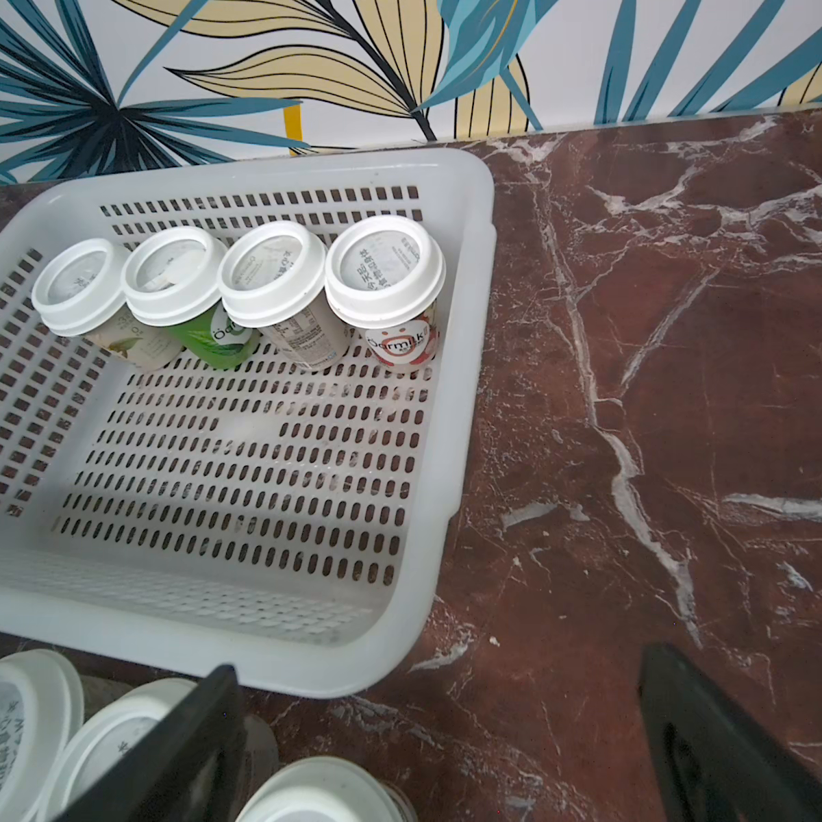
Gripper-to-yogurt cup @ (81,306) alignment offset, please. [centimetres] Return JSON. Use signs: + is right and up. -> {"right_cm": -24.1, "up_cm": 0.5}
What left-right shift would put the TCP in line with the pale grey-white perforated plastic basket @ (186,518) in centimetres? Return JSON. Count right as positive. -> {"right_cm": -17.2}
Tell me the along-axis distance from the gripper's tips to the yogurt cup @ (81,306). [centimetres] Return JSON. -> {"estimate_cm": 23.5}
